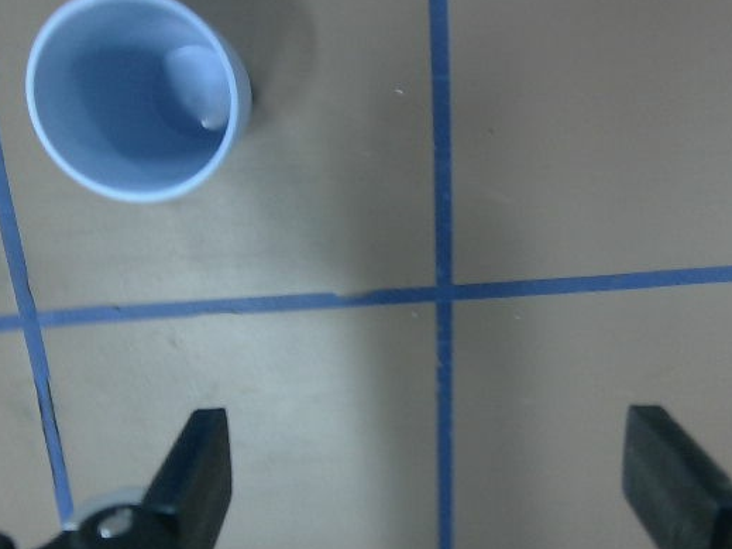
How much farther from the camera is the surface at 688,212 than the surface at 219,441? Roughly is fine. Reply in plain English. Something like 233 millimetres.
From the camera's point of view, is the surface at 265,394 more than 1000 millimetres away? no
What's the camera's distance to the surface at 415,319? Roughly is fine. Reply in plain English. Maybe 387 millimetres.
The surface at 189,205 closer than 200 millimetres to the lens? no
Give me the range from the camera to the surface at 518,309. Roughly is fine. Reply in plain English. Somewhere near 387 millimetres.
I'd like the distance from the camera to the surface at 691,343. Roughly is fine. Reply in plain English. The surface at 691,343 sits about 396 millimetres away.
